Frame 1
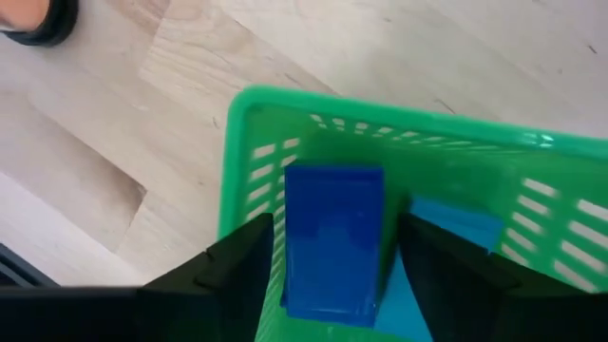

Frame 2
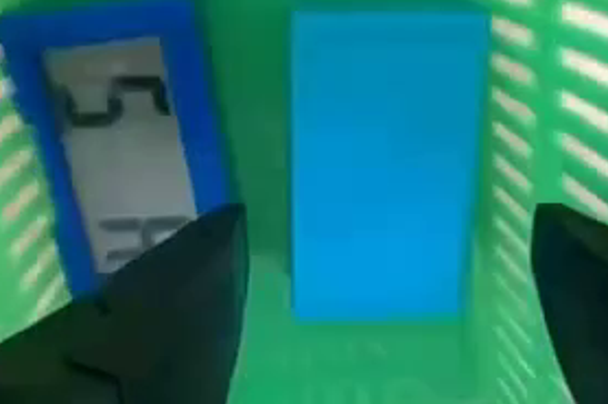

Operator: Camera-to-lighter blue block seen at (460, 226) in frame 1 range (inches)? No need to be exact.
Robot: around 5 in
